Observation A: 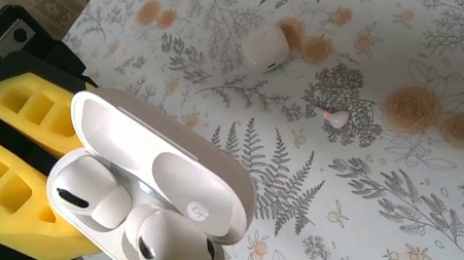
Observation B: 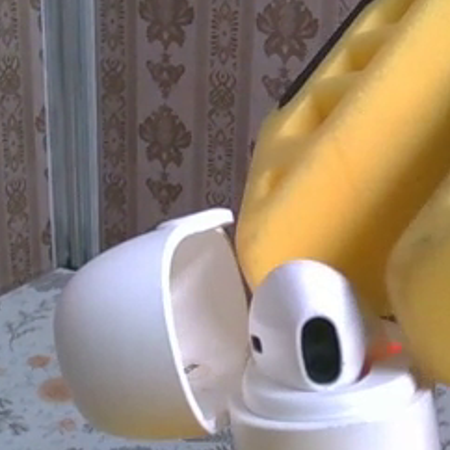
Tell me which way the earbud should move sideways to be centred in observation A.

right

